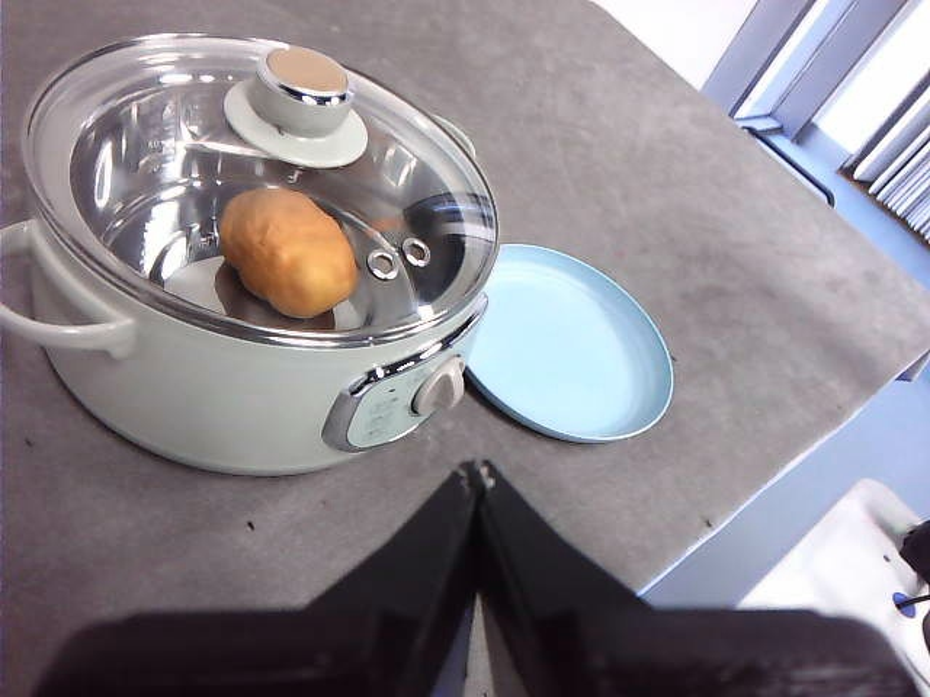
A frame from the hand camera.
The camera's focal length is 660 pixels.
The camera is separated from the potato at <288, 250> by 36.2cm.
The straight-line distance between the gripper tips and the lid at <137, 159> is 33.9cm.
The forward offset of the knob at <441, 391> from the gripper's fingertips along the tool axis is 21.1cm.
The lateral shift required before the jaws line up with the potato at <288, 250> is 10.3cm left.
To reach the knob at <441, 391>, the hand has to go left.
